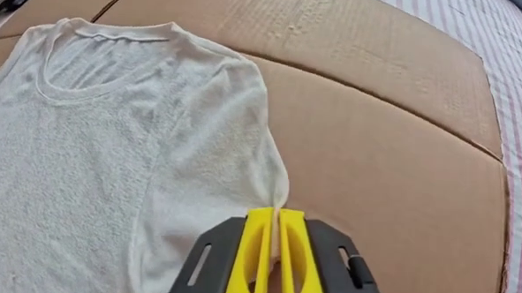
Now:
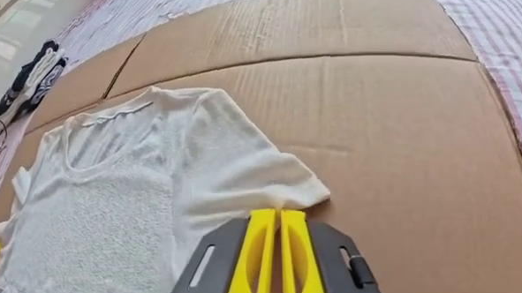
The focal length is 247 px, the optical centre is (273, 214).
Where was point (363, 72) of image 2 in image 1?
[393, 131]
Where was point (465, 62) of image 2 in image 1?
[490, 158]
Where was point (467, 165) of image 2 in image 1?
[453, 280]
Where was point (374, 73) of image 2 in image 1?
[403, 137]
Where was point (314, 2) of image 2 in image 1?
[365, 13]
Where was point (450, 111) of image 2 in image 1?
[459, 214]
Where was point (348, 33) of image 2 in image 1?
[391, 71]
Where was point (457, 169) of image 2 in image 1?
[443, 283]
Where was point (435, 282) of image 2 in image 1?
out of view
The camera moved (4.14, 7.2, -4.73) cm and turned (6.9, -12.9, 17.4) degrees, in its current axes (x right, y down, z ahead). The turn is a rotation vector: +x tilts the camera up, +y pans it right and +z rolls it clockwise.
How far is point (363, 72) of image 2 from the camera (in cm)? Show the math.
Same point in image 1: (393, 131)
Lens distortion: too large to triangulate
Estimated depth ≈ 27.0 cm
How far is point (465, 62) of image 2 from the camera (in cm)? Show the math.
Same point in image 1: (490, 158)
Lens distortion: too large to triangulate
Estimated depth ≈ 24.3 cm
